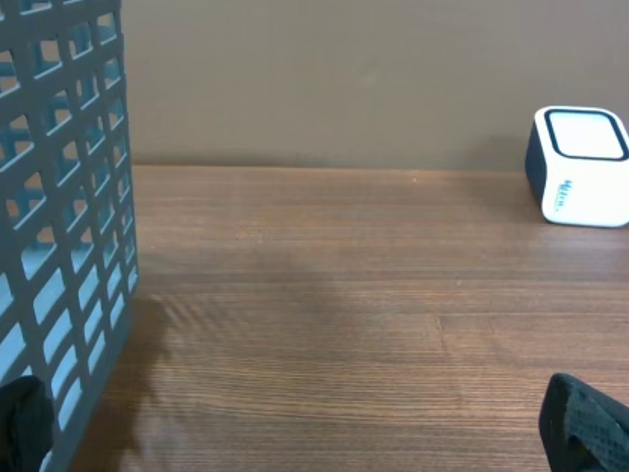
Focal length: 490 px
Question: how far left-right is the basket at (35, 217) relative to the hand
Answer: 4.0 in left.

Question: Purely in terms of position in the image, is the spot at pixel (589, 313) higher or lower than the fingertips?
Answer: Higher.

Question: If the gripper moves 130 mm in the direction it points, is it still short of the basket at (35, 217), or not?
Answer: No.

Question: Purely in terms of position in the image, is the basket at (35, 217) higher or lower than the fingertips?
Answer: Higher.

